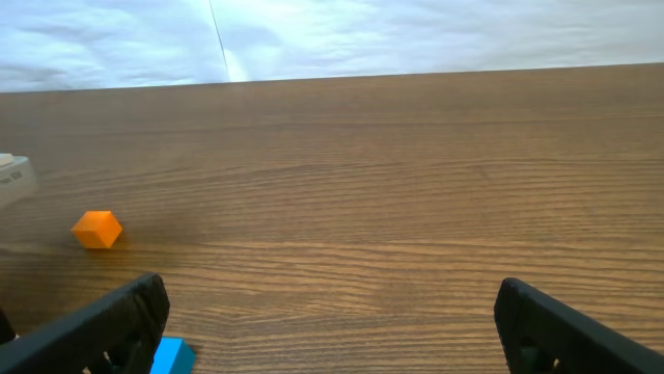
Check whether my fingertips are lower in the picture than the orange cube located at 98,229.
yes
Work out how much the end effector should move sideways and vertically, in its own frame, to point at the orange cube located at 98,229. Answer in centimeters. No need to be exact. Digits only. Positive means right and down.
-23, 11
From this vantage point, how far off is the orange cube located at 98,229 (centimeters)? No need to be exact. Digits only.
32
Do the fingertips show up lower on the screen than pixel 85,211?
yes
